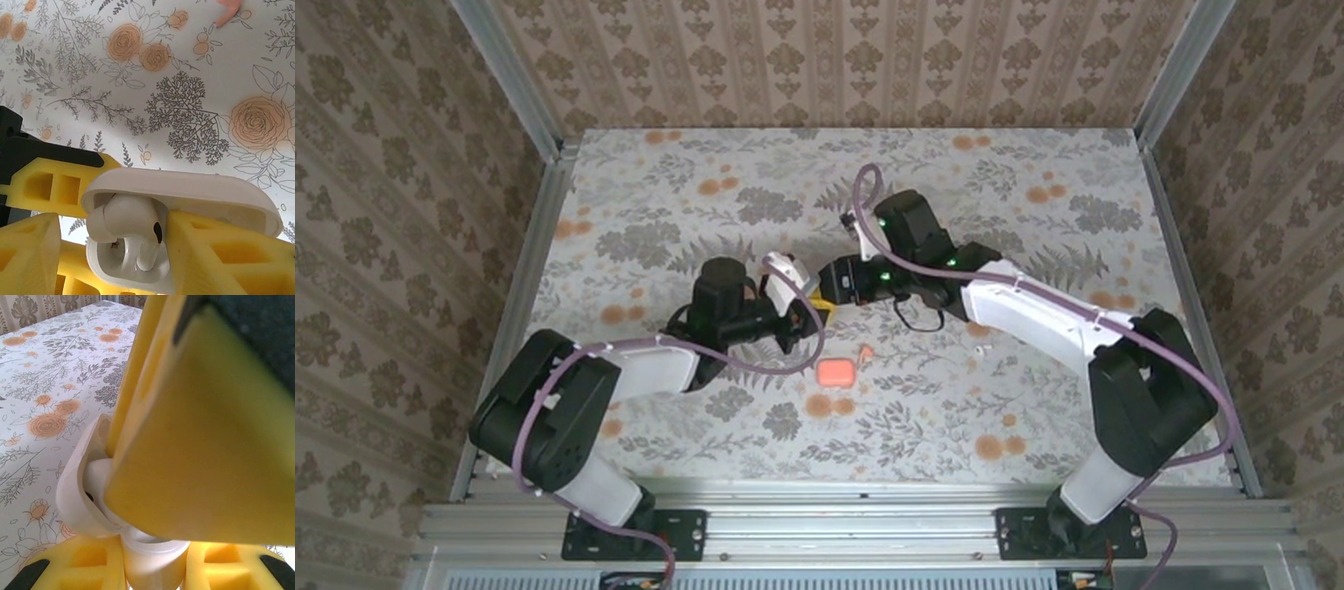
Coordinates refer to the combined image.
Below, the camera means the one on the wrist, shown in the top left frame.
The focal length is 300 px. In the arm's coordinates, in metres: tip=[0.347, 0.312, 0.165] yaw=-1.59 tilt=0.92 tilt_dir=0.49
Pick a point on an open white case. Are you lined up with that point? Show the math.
Open white case: pixel (184, 196)
Going straight down, the gripper lands at: (114, 225)
Gap right in the image: about 0.024 m
Gap up in the image: about 0.007 m
Image right, in the arm's axes = (cos(yaw), sin(yaw)) = (cos(-1.59), sin(-1.59)) = (-0.019, -1.000)
Image up, in the arm's axes = (-sin(yaw), cos(yaw)) = (1.000, -0.019)
Move = gap right * image right + gap up * image up = 0.024 * (-0.019, -1.000) + 0.007 * (1.000, -0.019) = (0.007, -0.024) m
New position = tip + move = (0.347, 0.312) + (0.007, -0.024) = (0.354, 0.288) m
Length of the move = sqrt(0.007^2 + (-0.024)^2) = 0.025 m
Lined up (within 0.02 m)? 0.025 >= 0.02, so no
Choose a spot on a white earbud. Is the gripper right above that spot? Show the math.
White earbud: pixel (127, 228)
Going straight down, the gripper lands at: (114, 225)
Gap right in the image: about 0.007 m
Gap up in the image: about -0.001 m
Image right, in the arm's axes = (cos(yaw), sin(yaw)) = (cos(-1.59), sin(-1.59)) = (-0.019, -1.000)
Image up, in the arm's axes = (-sin(yaw), cos(yaw)) = (1.000, -0.019)
Move = gap right * image right + gap up * image up = 0.007 * (-0.019, -1.000) + (-0.001) * (1.000, -0.019) = (-0.001, -0.007) m
New position = tip + move = (0.347, 0.312) + (-0.001, -0.007) = (0.346, 0.305) m
Length of the move = sqrt((-0.001)^2 + (-0.007)^2) = 0.007 m
Lined up (within 0.02 m)? 0.007 < 0.02, so yes
